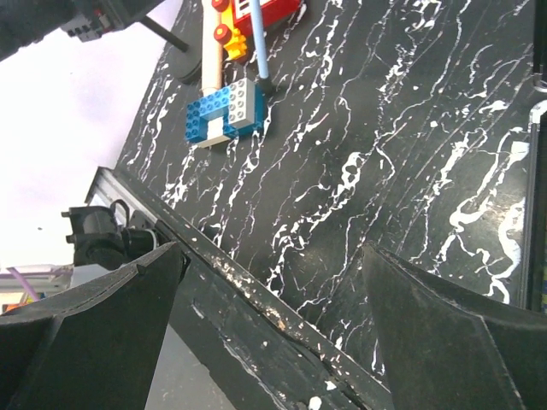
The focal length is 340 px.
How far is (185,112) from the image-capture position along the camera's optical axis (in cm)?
61.6

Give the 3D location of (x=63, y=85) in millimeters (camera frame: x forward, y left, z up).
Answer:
(660, 419, 244)

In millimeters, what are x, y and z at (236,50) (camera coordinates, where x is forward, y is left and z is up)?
(513, 58, 243)

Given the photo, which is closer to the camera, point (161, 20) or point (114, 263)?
point (114, 263)

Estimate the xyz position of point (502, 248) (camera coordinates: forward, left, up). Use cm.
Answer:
(28.7, -19.9, -3.4)

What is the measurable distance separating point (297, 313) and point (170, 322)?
0.810 feet

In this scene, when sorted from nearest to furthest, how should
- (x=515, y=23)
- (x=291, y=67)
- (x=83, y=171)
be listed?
(x=515, y=23) → (x=291, y=67) → (x=83, y=171)

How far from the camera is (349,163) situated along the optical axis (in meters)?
0.394

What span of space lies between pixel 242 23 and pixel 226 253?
343mm

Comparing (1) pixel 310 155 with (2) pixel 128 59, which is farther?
(2) pixel 128 59

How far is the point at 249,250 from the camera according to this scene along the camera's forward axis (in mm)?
464

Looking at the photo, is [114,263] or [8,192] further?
[8,192]

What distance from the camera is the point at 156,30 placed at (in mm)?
565

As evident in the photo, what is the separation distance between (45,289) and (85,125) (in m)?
0.398

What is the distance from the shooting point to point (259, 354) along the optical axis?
0.425 metres

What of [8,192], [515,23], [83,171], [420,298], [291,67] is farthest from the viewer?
[83,171]

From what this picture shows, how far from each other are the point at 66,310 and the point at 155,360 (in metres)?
0.056

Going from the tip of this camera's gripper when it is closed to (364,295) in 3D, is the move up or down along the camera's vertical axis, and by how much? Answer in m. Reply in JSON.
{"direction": "down", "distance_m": 0.072}

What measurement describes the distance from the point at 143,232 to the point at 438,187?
457mm

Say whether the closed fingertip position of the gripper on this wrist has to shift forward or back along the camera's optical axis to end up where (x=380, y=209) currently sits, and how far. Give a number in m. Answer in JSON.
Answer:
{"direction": "forward", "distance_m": 0.211}

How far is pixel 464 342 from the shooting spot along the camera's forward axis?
0.231 feet

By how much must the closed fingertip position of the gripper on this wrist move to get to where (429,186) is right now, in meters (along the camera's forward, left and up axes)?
(0.185, -0.157, 0.042)

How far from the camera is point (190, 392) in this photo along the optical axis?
19.06 inches

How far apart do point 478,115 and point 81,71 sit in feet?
2.324

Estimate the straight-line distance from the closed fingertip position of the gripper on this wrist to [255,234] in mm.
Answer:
313

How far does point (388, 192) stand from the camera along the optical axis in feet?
1.176

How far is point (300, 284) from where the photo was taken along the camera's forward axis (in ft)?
1.328
